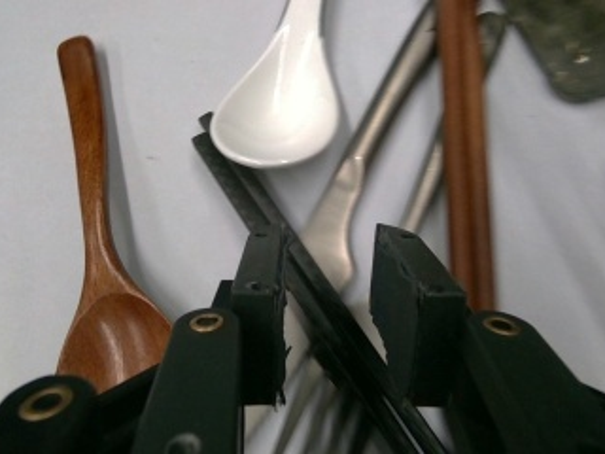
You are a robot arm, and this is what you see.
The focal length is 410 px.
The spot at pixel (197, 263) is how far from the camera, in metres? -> Roughly 0.135 metres.
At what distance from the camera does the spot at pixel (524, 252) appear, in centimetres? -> Roughly 13.2 centimetres.
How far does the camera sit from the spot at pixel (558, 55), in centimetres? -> Roughly 14.8 centimetres.
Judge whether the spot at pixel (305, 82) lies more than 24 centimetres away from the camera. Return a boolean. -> False
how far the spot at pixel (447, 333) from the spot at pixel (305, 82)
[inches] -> Roughly 4.4 inches.
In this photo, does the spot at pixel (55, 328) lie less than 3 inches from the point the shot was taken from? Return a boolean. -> False
